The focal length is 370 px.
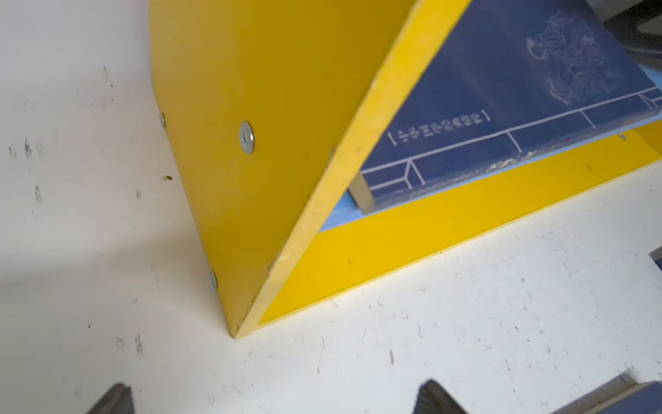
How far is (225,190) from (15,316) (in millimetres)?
145

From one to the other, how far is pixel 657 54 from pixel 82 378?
0.348m

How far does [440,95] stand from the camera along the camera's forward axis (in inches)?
5.85

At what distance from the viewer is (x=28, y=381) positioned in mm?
179

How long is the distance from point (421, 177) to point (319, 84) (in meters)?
0.057

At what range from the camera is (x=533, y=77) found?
0.177m

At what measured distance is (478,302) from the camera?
0.305 m

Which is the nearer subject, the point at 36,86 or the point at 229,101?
the point at 229,101

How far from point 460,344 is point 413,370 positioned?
0.143 feet

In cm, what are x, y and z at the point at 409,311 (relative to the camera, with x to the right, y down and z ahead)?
(5.2, 6.8, 28.1)

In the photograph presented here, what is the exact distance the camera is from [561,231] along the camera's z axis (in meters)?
0.375

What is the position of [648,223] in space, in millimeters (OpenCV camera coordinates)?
(305, 13, 422)

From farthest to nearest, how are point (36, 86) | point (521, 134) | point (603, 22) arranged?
point (36, 86)
point (603, 22)
point (521, 134)

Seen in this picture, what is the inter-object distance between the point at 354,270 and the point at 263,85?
17.8cm

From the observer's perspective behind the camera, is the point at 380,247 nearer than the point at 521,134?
No

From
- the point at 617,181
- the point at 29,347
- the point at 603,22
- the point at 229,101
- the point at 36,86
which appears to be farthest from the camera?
the point at 617,181

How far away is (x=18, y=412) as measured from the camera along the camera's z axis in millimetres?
173

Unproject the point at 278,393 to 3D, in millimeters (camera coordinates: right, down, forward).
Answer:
(-32, 101, 224)

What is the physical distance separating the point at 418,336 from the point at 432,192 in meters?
0.165

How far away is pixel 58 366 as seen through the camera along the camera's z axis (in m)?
0.187

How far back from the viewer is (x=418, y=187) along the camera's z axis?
127 mm

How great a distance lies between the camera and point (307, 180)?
9.9cm

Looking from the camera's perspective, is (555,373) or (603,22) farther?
(555,373)
